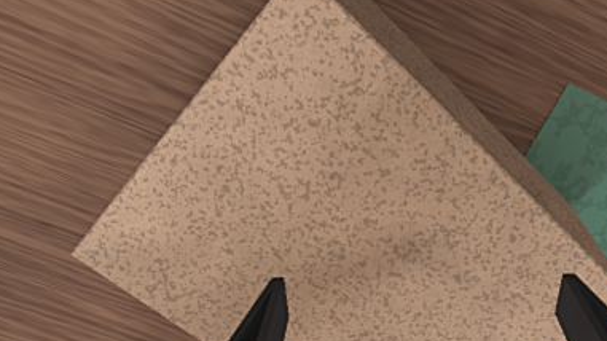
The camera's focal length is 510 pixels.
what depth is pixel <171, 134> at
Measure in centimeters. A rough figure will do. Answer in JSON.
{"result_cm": 16}
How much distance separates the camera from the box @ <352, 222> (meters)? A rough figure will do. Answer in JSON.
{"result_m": 0.16}
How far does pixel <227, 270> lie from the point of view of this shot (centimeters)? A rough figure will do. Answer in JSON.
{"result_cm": 18}
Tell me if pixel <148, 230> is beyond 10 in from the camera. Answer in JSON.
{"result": false}
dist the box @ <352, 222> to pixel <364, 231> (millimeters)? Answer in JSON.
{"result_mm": 5}
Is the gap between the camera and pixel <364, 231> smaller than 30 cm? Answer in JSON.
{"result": true}
